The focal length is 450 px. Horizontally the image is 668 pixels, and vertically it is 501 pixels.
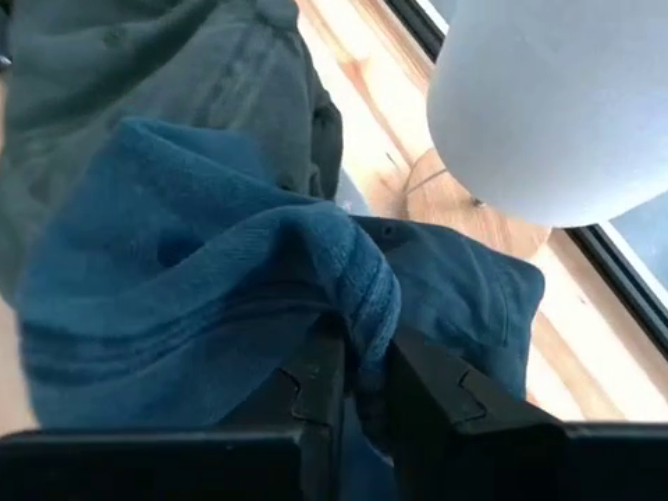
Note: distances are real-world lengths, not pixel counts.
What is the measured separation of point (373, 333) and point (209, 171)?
0.07 meters

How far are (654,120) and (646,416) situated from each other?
344 millimetres

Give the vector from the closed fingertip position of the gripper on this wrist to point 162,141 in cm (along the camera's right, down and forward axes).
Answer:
(-5.7, -5.0, 2.0)

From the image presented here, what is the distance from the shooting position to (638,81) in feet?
0.51

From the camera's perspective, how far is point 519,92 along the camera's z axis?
0.20 metres

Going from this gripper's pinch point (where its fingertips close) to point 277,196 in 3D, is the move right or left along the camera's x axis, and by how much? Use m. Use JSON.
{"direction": "left", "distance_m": 0.023}

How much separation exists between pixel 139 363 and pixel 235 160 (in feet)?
0.22

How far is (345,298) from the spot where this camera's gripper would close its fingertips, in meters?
0.02

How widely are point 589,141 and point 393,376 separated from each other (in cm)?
15.8

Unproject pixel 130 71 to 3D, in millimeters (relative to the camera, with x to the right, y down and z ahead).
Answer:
(-80, -70, 173)

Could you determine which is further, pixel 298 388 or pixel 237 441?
pixel 298 388

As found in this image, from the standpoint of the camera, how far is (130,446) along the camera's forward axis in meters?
0.03

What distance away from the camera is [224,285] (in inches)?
4.52

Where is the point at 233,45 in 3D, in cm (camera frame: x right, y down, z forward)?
(-3.6, -7.3, 15.9)

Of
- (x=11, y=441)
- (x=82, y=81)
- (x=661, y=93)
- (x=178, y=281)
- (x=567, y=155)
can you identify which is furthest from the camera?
(x=567, y=155)

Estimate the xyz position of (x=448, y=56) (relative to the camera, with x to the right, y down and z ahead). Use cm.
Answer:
(6.3, -10.6, 24.8)

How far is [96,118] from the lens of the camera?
0.556 feet

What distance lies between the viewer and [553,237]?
0.45 m

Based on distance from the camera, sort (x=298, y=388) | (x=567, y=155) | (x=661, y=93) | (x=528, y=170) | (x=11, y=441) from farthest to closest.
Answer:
(x=528, y=170)
(x=567, y=155)
(x=661, y=93)
(x=298, y=388)
(x=11, y=441)

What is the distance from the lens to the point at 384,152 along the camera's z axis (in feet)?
1.57

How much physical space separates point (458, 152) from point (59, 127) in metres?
0.20

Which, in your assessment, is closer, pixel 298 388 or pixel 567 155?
pixel 298 388

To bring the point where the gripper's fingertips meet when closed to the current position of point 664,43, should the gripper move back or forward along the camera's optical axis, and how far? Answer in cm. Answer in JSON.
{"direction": "forward", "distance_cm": 3.0}

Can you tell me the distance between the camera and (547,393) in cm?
40.6

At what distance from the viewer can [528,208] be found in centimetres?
25.8

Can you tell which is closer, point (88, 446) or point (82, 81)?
point (88, 446)

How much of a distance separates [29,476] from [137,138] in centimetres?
11.3
